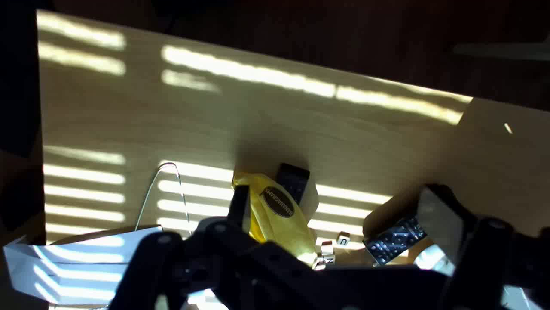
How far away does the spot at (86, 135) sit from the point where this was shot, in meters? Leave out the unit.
0.422
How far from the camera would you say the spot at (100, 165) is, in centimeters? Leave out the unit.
43.7
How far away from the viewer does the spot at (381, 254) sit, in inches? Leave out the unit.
20.0
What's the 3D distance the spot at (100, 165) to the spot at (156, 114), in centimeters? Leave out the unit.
10.9
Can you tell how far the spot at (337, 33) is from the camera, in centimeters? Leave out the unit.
115.5
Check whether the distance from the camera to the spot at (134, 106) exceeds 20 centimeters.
Yep
